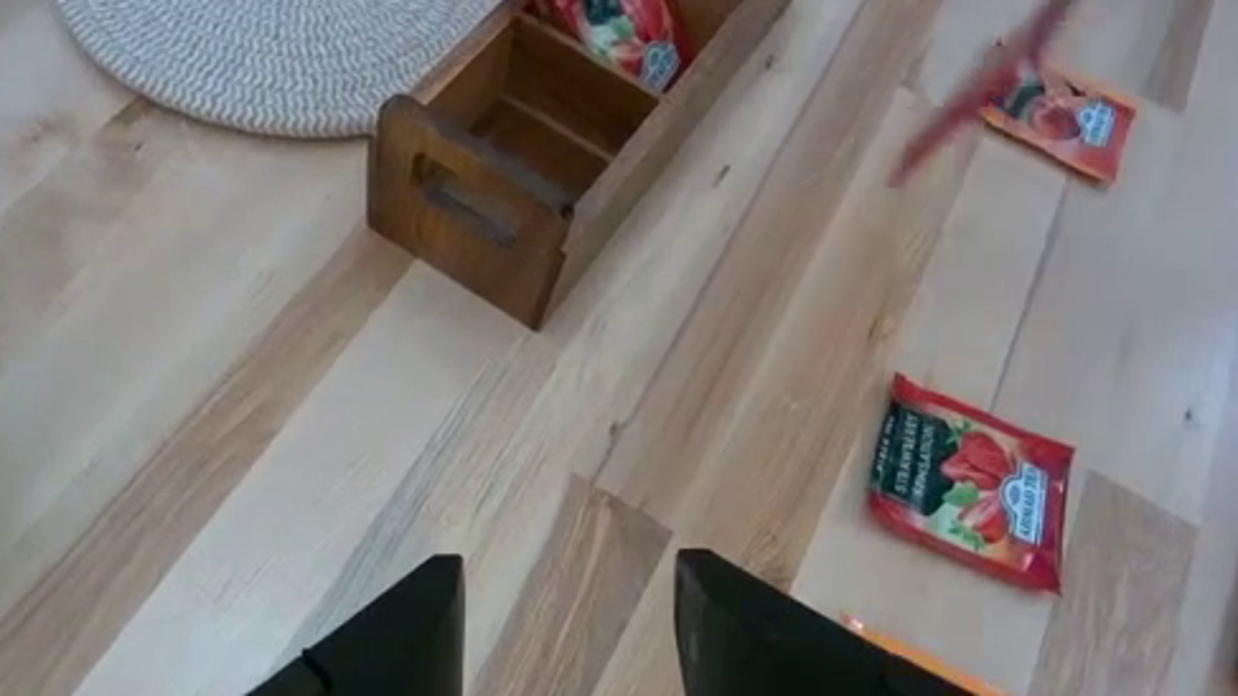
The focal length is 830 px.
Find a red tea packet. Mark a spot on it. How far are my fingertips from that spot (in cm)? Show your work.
Where the fingertips would meet: pixel (576, 593), depth: about 11.0 cm
Red tea packet: pixel (967, 476), depth: about 30.4 cm
Forward = object depth - fingertip depth = 30.4 - 11.0 = 19.4 cm
Right of the fingertips: about 16.3 cm
Down from the fingertips: about -0.9 cm
Straight-line distance = sqrt(forward^2 + right^2 + down^2) = sqrt(19.4^2 + 16.3^2 + (-0.9)^2) = 25.4 cm
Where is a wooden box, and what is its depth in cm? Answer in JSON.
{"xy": [481, 174], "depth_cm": 25.8}
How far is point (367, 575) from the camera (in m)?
0.263
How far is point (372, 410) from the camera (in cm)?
28.5
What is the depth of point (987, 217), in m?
0.363
